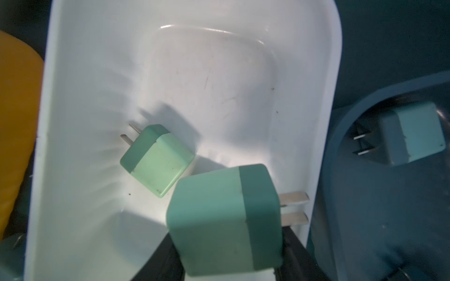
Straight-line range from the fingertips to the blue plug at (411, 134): 15 cm.
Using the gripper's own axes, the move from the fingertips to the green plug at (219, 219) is 1 cm to the left, 3 cm up and 2 cm back.
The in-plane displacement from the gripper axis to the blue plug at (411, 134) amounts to 14 cm to the right and 3 cm up.
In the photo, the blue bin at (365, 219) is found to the right of the gripper.
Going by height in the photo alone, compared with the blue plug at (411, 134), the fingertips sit lower.
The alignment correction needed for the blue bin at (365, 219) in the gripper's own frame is 13 cm to the right and 5 cm down.
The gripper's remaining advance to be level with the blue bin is 4 cm.
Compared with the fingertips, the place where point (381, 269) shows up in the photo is lower.
